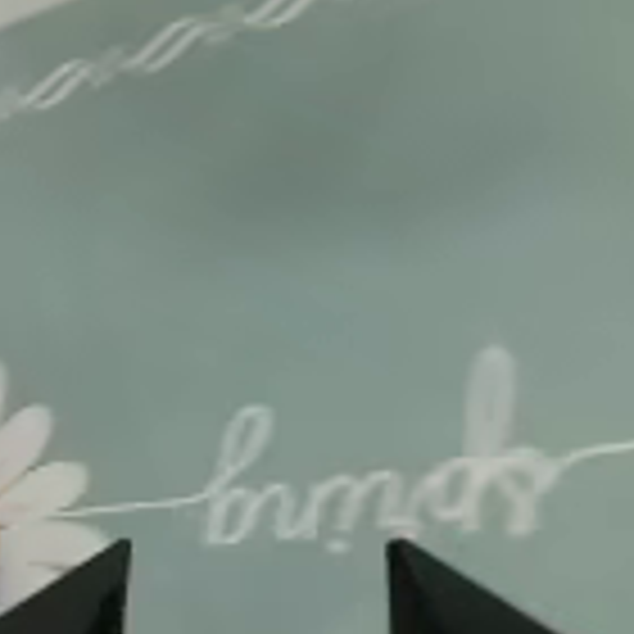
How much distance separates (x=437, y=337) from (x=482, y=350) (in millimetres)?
11

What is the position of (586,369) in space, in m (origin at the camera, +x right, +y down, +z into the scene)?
(0.062, 0.012, 0.244)

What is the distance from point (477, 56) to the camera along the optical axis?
24.1 centimetres

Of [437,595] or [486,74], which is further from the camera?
[486,74]

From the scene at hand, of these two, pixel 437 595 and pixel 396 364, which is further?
pixel 396 364

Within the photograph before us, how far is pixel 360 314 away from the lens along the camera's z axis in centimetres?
26.2

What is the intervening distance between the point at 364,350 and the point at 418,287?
0.072 feet

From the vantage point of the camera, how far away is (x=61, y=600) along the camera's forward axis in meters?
0.157

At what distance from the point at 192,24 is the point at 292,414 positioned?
103 millimetres

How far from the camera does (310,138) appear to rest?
0.850ft

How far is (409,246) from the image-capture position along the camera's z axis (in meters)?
0.255

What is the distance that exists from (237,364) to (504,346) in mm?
72

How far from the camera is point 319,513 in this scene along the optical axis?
278 mm

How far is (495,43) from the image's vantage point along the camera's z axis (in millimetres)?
239

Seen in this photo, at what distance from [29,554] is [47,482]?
27mm

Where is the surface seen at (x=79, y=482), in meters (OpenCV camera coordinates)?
(-0.072, 0.050, 0.307)

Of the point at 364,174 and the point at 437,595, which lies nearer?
the point at 437,595

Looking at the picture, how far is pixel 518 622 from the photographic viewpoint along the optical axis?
0.155 metres

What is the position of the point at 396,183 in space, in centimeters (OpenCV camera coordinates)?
(1.9, -3.2, 25.3)

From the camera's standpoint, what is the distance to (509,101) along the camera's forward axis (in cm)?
24.0
